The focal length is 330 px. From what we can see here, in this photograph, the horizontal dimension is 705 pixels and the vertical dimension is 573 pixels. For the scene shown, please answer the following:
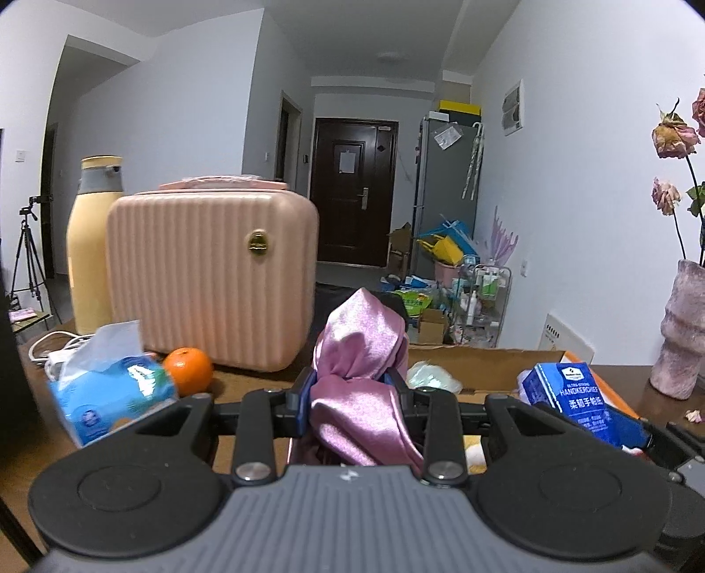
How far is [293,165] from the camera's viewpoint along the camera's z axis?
12.435 feet

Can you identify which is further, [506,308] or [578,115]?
[506,308]

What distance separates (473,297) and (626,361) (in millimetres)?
1195

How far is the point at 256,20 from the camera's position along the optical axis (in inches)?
79.42

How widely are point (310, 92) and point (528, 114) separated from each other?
3320 millimetres

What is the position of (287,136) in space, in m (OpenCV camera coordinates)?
(-0.778, -1.934, 3.668)

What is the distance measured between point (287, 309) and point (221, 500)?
344 mm

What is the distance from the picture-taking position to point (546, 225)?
142.5 cm

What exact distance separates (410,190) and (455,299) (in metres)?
2.686

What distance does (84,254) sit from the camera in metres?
0.402

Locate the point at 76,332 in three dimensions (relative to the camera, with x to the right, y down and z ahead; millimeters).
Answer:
(-506, 69, 447)

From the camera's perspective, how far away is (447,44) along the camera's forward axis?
2.514m

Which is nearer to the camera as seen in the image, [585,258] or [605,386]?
[605,386]

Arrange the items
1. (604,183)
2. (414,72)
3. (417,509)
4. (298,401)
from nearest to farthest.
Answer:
(417,509) < (298,401) < (604,183) < (414,72)

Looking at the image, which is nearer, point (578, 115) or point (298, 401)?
point (298, 401)

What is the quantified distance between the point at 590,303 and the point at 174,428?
132.9 cm

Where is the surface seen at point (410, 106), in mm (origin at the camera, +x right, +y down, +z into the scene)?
(827, -2638, 4049)

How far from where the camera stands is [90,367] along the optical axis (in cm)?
25.5

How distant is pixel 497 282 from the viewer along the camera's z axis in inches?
69.98

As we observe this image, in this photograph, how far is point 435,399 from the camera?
98mm

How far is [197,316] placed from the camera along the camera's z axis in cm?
39.5

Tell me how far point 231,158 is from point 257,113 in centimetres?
49.6

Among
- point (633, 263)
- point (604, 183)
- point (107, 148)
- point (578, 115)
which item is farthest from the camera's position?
point (107, 148)
